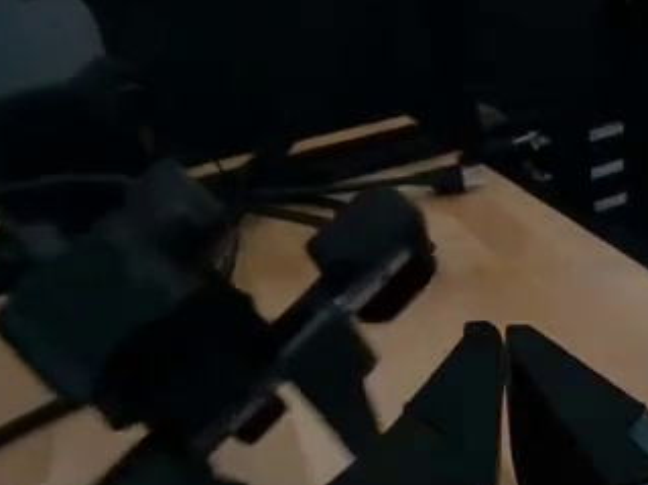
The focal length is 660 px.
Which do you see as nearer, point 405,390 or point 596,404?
point 596,404

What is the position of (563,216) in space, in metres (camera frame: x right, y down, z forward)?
(0.199, -0.022, 0.523)

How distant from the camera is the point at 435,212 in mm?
583

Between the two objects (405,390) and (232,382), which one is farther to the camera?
(405,390)

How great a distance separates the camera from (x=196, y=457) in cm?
23.0

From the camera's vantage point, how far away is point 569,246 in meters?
0.48

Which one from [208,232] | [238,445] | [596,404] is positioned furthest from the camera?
[238,445]

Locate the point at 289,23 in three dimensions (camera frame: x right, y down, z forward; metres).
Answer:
(-0.038, -0.257, 0.787)

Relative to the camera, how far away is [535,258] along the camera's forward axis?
469 mm

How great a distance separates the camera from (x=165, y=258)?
0.634ft

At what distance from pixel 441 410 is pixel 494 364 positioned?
0.052ft

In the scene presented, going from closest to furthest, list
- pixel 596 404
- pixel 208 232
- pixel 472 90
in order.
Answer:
pixel 596 404 < pixel 208 232 < pixel 472 90

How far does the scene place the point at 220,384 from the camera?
8.96 inches

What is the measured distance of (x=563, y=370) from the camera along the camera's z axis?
81 mm

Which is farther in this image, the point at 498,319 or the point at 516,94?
the point at 516,94

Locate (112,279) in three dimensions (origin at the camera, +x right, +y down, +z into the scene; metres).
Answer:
(-0.056, 0.010, 0.191)

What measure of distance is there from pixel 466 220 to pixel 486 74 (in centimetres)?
23.9

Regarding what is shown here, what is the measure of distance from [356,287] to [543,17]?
23.21 inches

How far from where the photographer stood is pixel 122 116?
0.23 metres

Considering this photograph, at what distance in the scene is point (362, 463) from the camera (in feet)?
0.21

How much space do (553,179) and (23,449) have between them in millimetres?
596

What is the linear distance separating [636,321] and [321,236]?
238 mm

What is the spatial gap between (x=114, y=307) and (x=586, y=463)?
0.15 meters
